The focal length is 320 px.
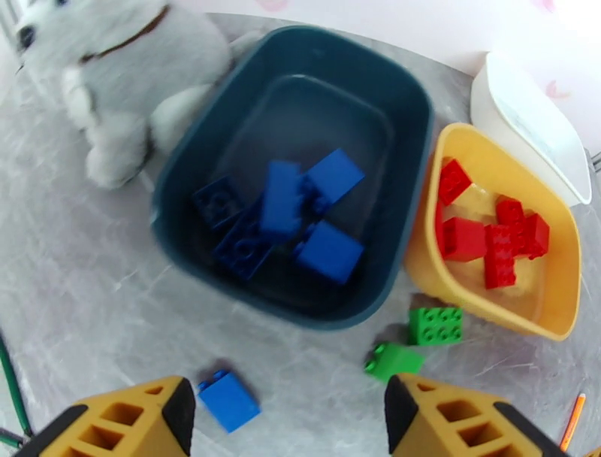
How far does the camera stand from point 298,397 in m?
0.22

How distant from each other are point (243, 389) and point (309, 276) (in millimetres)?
99

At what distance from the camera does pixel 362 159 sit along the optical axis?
28.4cm

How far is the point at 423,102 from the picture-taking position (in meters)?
0.25

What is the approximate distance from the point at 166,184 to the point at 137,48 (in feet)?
0.31

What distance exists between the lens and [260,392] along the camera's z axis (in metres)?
0.22

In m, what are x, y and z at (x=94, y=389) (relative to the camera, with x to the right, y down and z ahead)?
(-0.161, 0.125, 0.193)

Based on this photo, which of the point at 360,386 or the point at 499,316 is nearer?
the point at 499,316

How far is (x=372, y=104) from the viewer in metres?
0.30

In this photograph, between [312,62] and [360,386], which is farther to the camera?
[312,62]

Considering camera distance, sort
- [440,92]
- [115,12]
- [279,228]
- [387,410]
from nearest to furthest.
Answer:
1. [387,410]
2. [115,12]
3. [279,228]
4. [440,92]

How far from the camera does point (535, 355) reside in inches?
10.54

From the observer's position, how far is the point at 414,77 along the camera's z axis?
0.25 metres

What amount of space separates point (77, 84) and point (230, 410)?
24.9 centimetres

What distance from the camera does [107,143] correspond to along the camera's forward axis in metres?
0.20

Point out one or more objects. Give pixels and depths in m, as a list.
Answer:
- dark teal container (418, 173): 0.216 m

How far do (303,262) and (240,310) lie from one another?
6.1 cm

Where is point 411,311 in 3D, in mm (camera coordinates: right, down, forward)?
(103, 64, 251)
